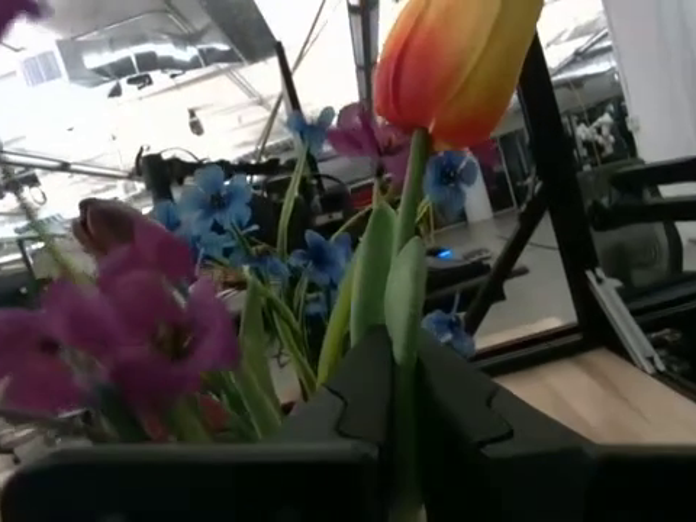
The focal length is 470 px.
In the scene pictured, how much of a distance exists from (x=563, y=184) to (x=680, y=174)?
243 millimetres

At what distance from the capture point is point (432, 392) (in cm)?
7.4

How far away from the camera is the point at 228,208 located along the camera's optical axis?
25.6 cm

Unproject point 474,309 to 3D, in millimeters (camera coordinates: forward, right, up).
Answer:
(681, 185, -71)

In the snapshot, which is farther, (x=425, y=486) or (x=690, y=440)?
(x=690, y=440)

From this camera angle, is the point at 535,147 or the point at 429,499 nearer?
the point at 429,499

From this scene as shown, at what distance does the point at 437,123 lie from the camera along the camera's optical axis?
0.103 meters

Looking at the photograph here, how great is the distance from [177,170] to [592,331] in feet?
2.949

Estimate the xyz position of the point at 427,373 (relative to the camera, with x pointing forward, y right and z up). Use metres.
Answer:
(0.081, 0.014, -0.019)

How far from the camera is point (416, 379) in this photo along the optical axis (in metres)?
0.084

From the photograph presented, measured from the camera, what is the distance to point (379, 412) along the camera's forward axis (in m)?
0.066

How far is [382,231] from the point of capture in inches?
4.51

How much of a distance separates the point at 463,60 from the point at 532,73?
62.4 cm

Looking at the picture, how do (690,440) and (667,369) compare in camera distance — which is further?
(667,369)

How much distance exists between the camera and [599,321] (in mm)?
638

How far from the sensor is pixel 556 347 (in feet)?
2.166

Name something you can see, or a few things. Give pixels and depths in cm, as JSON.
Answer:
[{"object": "bloom", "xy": [453, 58], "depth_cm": 9.9}]

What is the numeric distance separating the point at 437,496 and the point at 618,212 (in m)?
0.919
